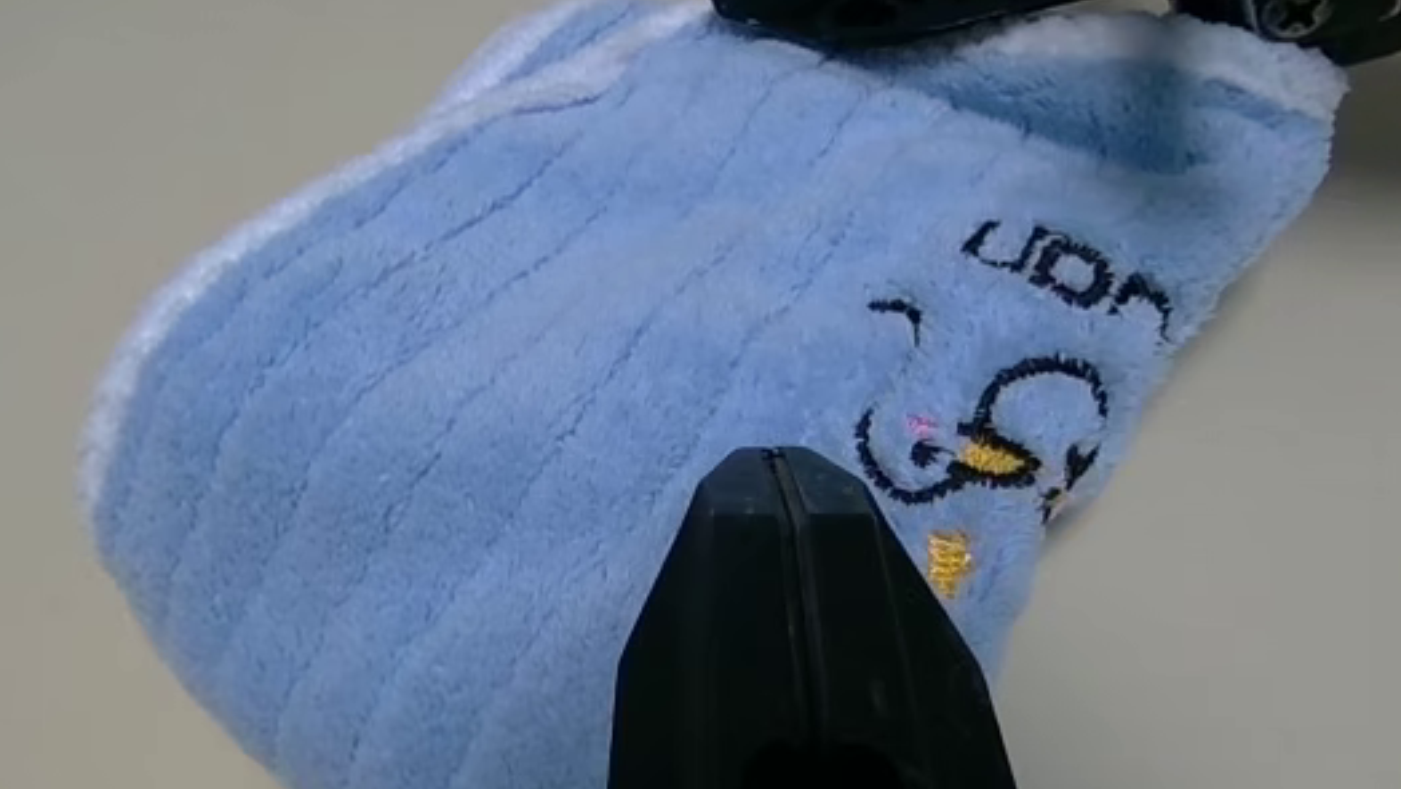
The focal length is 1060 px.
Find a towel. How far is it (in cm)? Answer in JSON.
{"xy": [399, 442], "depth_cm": 13.0}
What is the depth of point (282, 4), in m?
0.325
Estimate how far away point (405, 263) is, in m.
0.147
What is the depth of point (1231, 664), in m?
0.135
